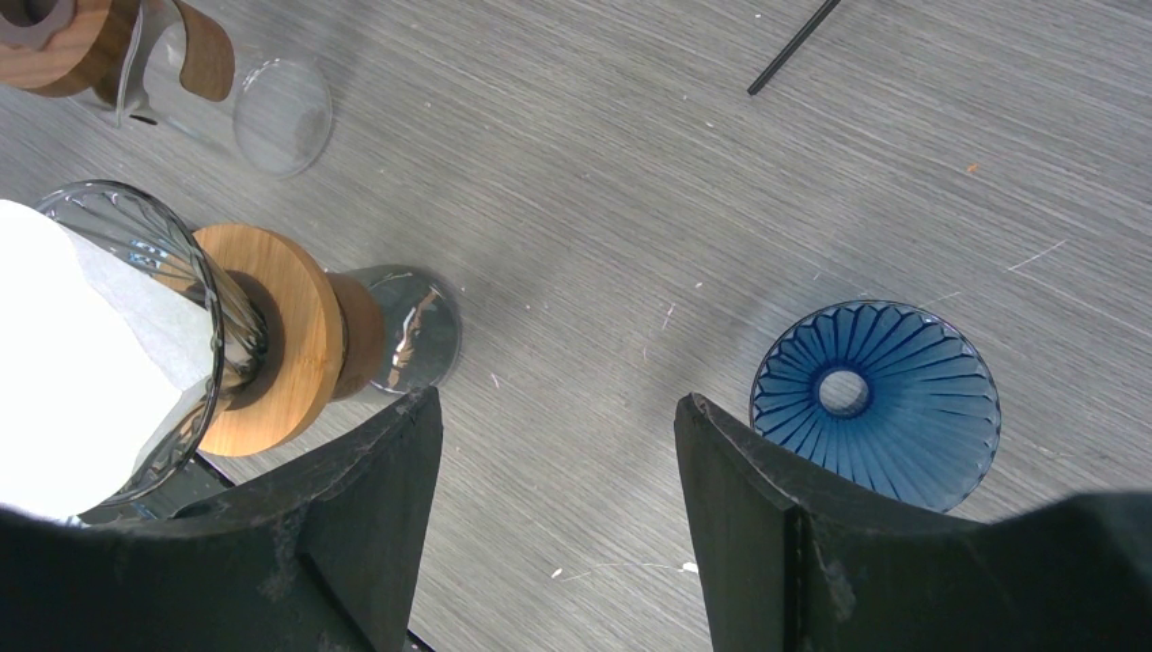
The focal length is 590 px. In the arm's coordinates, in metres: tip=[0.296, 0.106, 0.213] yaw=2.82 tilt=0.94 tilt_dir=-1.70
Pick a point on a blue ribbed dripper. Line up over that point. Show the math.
Blue ribbed dripper: at (876, 402)
Going straight down, the gripper lands at: (649, 377)
Offset right in the picture ≈ 0.120 m
Offset up in the picture ≈ -0.013 m
Picture right, in the arm's axes = (cos(yaw), sin(yaw)) = (cos(2.82), sin(2.82)) = (-0.949, 0.316)
Picture up, in the arm's axes = (-sin(yaw), cos(yaw)) = (-0.316, -0.949)
Move = offset right × picture right + offset up × picture up = 0.120 × (-0.949, 0.316) + (-0.013) × (-0.316, -0.949) = (-0.110, 0.050) m
Goal = tip + move = (0.296, 0.106) + (-0.110, 0.050) = (0.186, 0.156) m
Length of the move = √((-0.110)² + 0.050²) = 0.121 m
Lined up already (within 0.02 m)? 0.121 ≥ 0.02, so no
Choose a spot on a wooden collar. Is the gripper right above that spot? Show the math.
Wooden collar: at (277, 340)
Going straight down, the gripper lands at: (649, 377)
Offset right in the picture ≈ -0.137 m
Offset up in the picture ≈ 0.020 m
Picture right, in the arm's axes = (cos(yaw), sin(yaw)) = (cos(2.82), sin(2.82)) = (-0.949, 0.316)
Picture up, in the arm's axes = (-sin(yaw), cos(yaw)) = (-0.316, -0.949)
Move = offset right × picture right + offset up × picture up = -0.137 × (-0.949, 0.316) + 0.020 × (-0.316, -0.949) = (0.124, -0.062) m
Goal = tip + move = (0.296, 0.106) + (0.124, -0.062) = (0.420, 0.044) m
Length of the move = √(0.124² + (-0.062)²) = 0.139 m
Lined up (within 0.02 m)? 0.139 ≥ 0.02, so no
